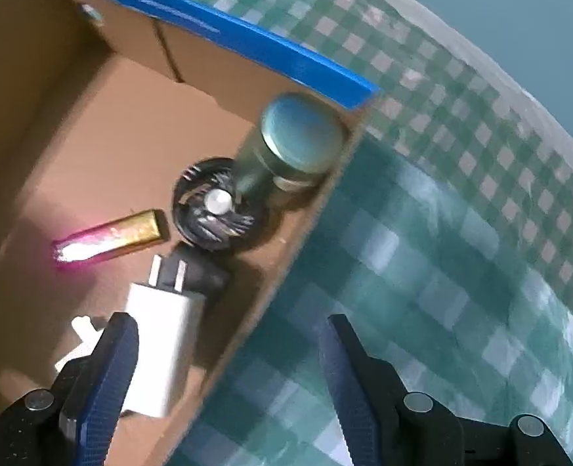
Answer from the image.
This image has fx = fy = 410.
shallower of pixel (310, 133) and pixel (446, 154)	pixel (310, 133)
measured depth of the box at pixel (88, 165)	27cm
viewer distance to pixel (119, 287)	26cm
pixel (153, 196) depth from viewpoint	27cm
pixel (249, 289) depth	26cm
